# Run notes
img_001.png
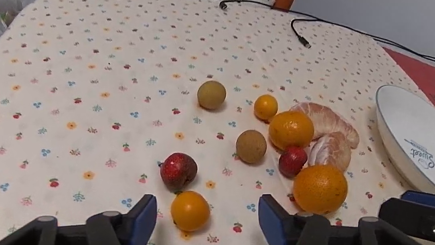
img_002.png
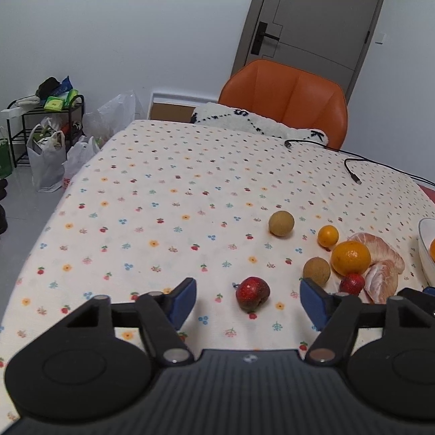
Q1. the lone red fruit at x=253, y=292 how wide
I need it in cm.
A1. 2.6

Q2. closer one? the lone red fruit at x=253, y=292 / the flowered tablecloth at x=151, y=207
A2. lone red fruit

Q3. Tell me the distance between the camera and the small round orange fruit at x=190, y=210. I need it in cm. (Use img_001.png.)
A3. 17.8

